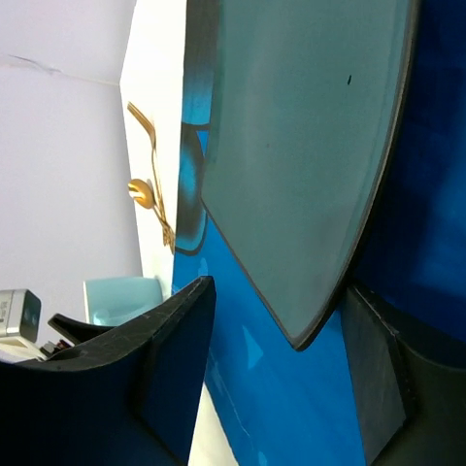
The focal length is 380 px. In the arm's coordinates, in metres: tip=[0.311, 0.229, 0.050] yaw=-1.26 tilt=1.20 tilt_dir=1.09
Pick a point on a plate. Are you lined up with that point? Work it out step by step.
Plate: at (298, 146)
Going straight down, the gripper lands at: (317, 278)
Error right in the picture ≈ -0.023 m
Error up in the picture ≈ 0.056 m
Picture right, in the arm's axes = (cos(yaw), sin(yaw)) = (cos(-1.26), sin(-1.26)) = (0.306, -0.952)
Picture up, in the arm's axes = (-sin(yaw), cos(yaw)) = (0.952, 0.306)
Move = error right · picture right + error up · picture up = -0.023 · (0.306, -0.952) + 0.056 · (0.952, 0.306) = (0.046, 0.039) m
Goal = tip + move = (0.311, 0.229) + (0.046, 0.039) = (0.357, 0.268) m
Distance to move = √(0.046² + 0.039²) = 0.060 m
Lined up (within 0.02 m)? 0.060 ≥ 0.02, so no
